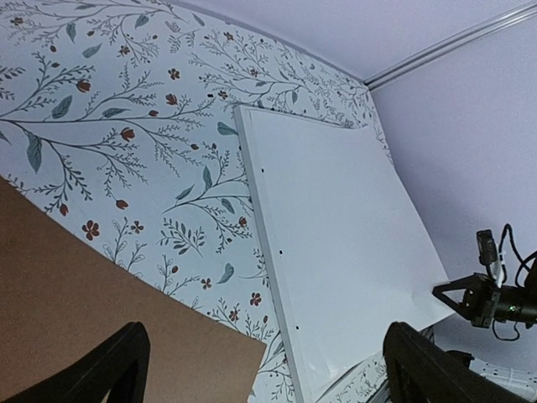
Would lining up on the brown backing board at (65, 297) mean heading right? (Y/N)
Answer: N.
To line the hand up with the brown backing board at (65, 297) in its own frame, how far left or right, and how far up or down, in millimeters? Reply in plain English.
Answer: To line the gripper up with the brown backing board at (65, 297) in its own frame, it should move 169 mm to the left and 71 mm down.
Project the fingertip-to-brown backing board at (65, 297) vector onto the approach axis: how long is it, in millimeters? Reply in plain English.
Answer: Only counting the approach direction, the brown backing board at (65, 297) is forward of the fingertip plane by 73 mm.
